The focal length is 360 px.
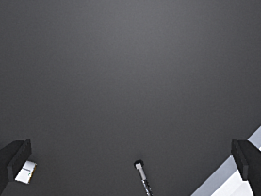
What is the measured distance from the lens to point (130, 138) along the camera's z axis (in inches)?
7.77

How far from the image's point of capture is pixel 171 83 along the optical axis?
0.187 meters

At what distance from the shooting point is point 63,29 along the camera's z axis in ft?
0.590

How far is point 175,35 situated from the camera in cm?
17.9
